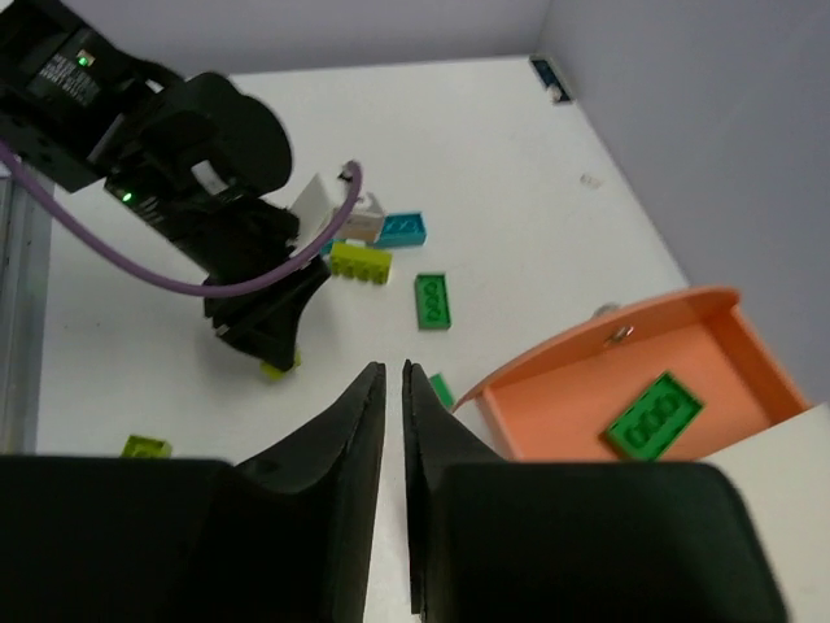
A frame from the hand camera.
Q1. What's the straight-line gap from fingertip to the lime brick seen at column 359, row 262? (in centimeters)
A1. Around 39.3 cm to the lime brick seen at column 359, row 262.

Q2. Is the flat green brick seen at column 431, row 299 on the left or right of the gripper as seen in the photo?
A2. I'd say right.

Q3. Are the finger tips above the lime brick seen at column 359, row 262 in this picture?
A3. No.

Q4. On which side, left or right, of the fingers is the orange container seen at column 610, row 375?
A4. Right for the orange container seen at column 610, row 375.

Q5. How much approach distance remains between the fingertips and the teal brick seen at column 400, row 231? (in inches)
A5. 14.0 in forward.

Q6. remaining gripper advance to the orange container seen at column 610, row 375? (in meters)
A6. I'd say 0.099 m.

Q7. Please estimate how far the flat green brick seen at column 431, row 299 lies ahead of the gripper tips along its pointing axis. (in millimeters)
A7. 280 mm from the fingertips.

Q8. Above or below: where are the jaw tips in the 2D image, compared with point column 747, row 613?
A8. In the 2D image, the jaw tips are above point column 747, row 613.

